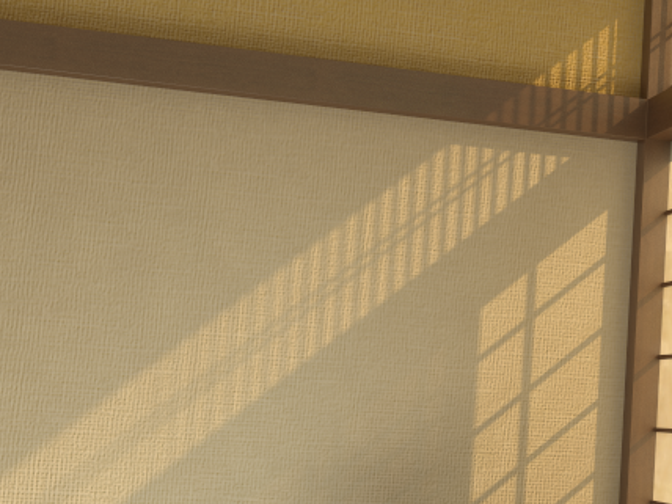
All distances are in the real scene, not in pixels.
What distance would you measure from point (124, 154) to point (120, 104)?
0.52 ft

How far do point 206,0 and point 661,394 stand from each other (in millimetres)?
1984

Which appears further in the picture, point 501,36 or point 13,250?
point 501,36

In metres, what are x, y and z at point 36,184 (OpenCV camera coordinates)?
(-0.92, -0.20, 4.49)

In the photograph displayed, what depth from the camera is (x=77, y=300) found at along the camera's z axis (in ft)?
14.7

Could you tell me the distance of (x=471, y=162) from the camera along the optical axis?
15.5ft

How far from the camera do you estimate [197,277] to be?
14.9 feet

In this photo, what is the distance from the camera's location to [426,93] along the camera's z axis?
15.3 feet

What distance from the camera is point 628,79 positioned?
191 inches

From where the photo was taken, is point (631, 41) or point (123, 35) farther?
point (631, 41)

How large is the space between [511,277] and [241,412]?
1.01 meters

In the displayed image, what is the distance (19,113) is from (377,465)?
157 cm

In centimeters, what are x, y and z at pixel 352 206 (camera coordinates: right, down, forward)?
(6, -15, 465)

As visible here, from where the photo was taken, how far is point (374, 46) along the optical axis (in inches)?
185

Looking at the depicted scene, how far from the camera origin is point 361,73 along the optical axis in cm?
462

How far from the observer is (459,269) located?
184 inches

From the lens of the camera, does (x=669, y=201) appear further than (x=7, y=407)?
Yes

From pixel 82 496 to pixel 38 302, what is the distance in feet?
2.03

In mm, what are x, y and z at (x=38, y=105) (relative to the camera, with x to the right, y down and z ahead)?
(-912, -446, 4516)

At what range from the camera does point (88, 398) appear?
4.45m

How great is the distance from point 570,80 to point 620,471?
136cm
